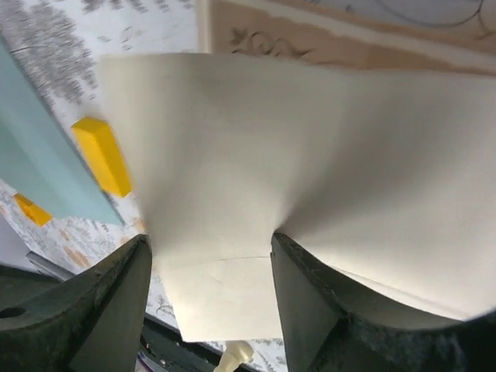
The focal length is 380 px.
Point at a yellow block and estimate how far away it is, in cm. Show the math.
Pixel: (91, 129)
Edge pixels: (86, 117), (121, 196)
Span in pixels = √((121 − 86)² + (196 − 117)²) = 86 px
Real span ≈ 5.4 cm
Distance = focal length × real span / span in pixels = 380 × 5.4 / 86 = 23.9 cm
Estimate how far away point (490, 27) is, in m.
0.086
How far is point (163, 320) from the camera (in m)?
0.422
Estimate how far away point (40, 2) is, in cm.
19.2
